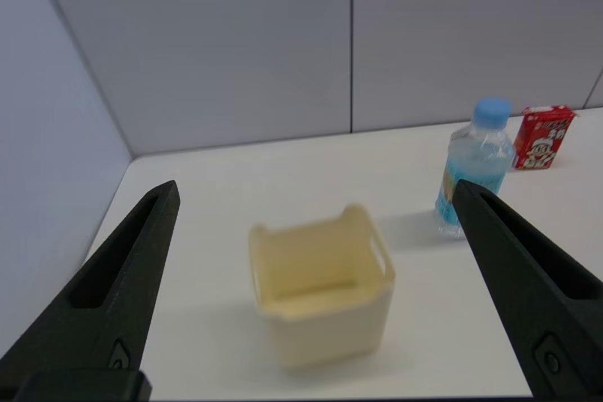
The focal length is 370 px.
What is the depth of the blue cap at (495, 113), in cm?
33.8
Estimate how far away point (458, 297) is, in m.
0.41
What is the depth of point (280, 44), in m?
0.54
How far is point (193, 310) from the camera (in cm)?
43.4
